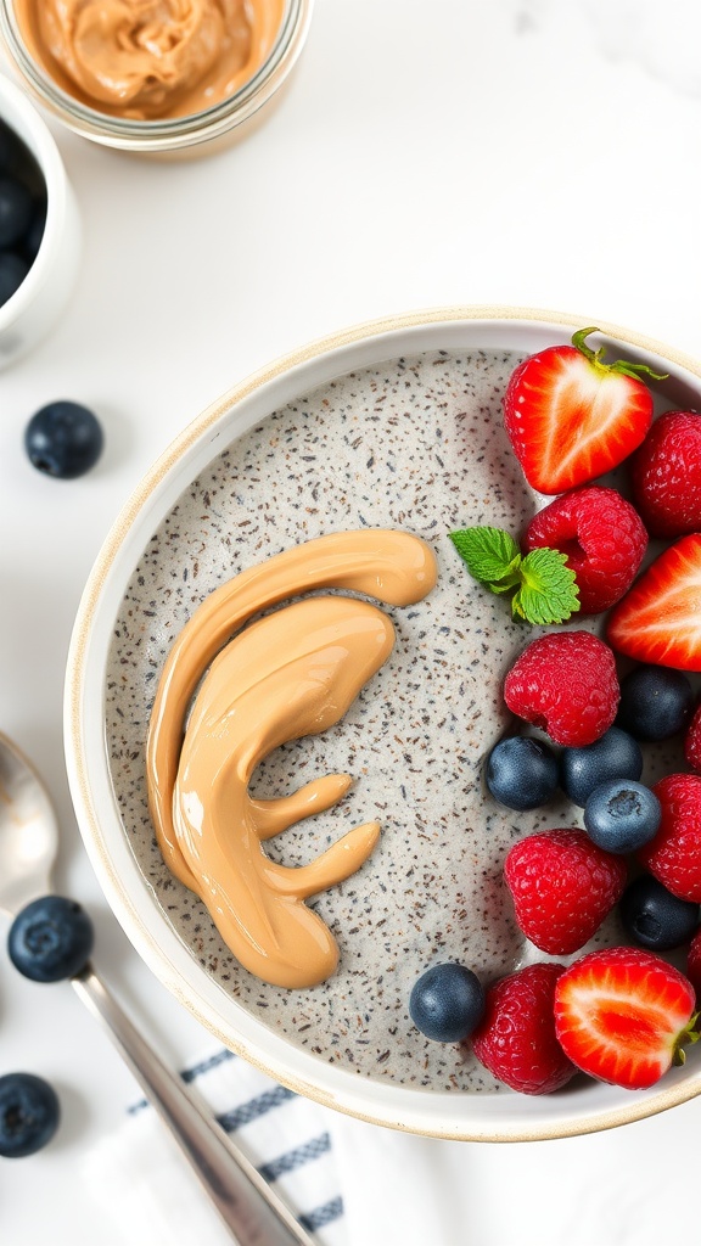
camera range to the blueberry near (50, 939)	327 mm
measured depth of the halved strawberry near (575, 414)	301 mm
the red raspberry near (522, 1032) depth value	299 mm
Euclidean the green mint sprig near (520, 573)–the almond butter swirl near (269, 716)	53 mm
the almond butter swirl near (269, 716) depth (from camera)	298 mm
